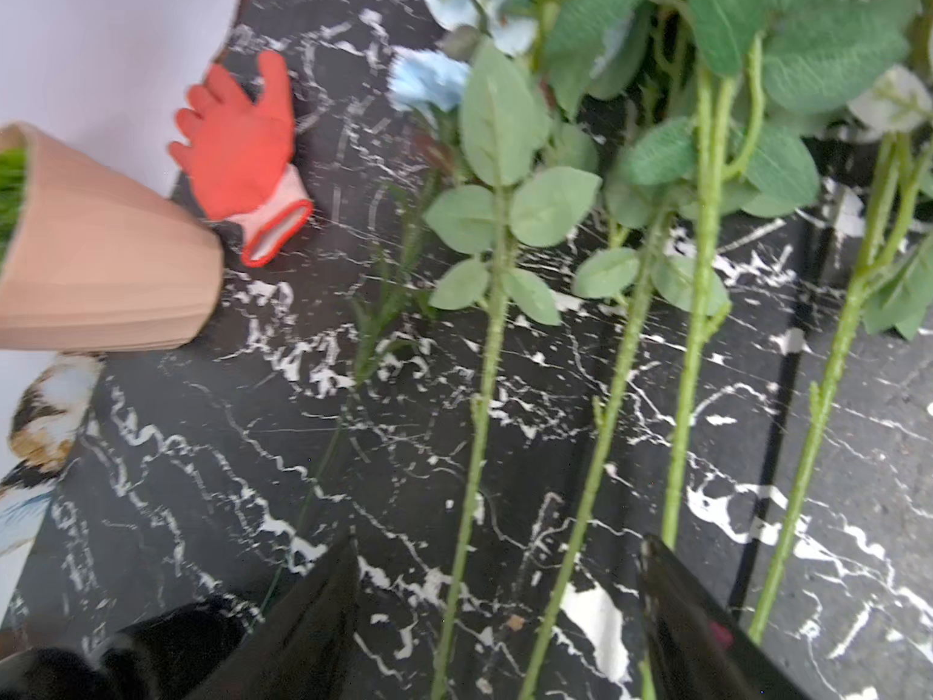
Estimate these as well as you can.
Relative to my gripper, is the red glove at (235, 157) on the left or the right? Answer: I'm going with left.
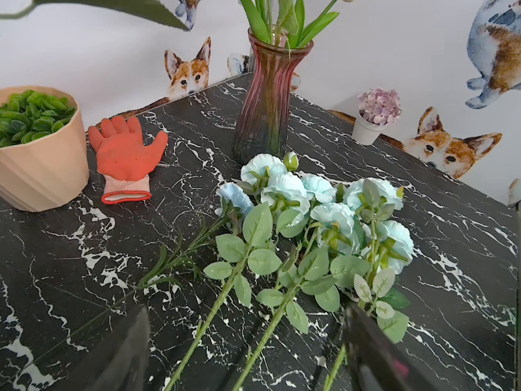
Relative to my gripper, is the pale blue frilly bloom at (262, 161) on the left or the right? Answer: I'm going with right.
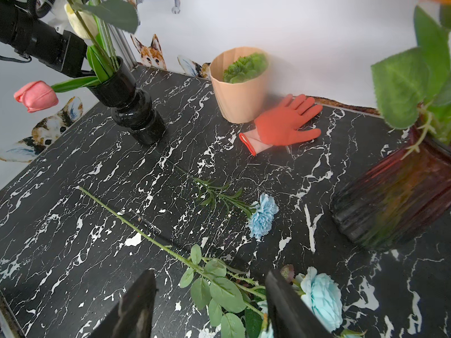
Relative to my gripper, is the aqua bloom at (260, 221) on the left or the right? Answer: I'm going with right.
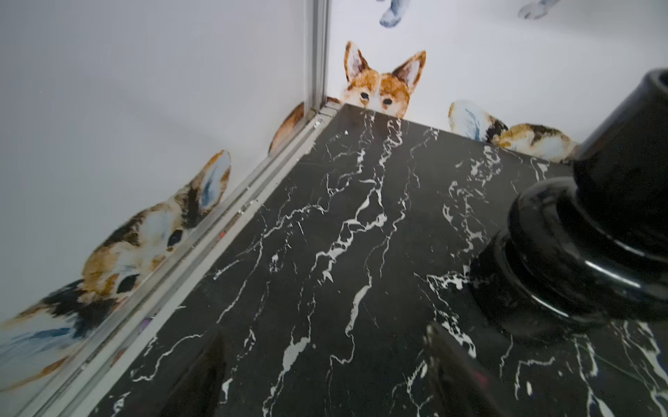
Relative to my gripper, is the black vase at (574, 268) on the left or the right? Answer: I'm going with right.
